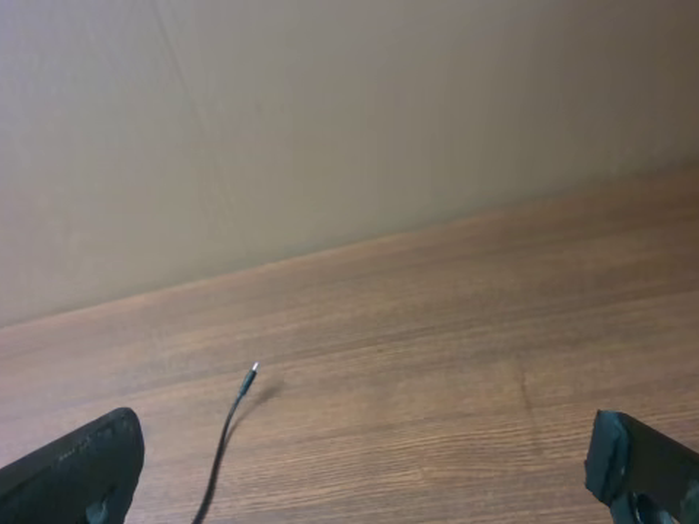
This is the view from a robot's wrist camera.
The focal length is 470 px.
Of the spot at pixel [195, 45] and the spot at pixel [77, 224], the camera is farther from the spot at pixel [77, 224].
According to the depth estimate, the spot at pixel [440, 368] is 370 mm from the camera.
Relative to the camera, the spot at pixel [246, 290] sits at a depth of 600 mm.
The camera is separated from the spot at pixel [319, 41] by 526 mm.
